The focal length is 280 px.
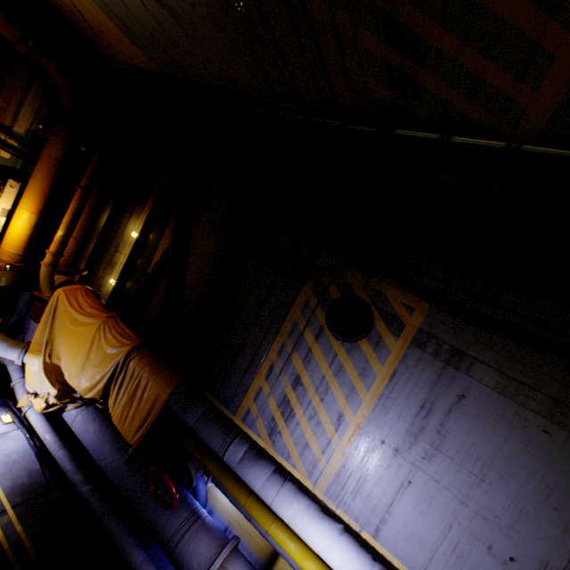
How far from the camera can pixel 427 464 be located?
430cm

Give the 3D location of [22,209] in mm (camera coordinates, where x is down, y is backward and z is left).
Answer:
(-1553, -5883, 5414)

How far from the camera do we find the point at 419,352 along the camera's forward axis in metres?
4.54

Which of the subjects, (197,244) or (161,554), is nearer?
(161,554)

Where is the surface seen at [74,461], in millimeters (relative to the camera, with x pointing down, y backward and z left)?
(3102, -5000, 3695)

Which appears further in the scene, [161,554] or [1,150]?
[1,150]

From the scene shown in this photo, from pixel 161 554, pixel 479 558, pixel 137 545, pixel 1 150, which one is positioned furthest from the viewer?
pixel 1 150

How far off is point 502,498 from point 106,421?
6.68 meters

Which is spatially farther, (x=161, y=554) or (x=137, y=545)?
(x=161, y=554)

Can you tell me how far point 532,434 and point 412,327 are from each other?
2008mm

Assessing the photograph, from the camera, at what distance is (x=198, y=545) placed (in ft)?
14.2

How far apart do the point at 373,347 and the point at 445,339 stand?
109cm

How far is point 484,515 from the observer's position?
3967 mm

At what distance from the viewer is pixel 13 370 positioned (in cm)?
594

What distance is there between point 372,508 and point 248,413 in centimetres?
257

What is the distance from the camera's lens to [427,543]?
4176 mm

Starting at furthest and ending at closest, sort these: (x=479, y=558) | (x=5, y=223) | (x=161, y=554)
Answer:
(x=5, y=223), (x=161, y=554), (x=479, y=558)

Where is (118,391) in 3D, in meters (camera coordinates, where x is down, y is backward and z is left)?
(1.99, -5.33, 3.11)

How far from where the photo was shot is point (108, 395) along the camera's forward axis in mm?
5719

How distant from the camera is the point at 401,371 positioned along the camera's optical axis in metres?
4.61

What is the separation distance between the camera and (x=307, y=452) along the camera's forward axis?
502 centimetres

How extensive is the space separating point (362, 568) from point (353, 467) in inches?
53.4

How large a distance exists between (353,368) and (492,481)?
7.74 ft
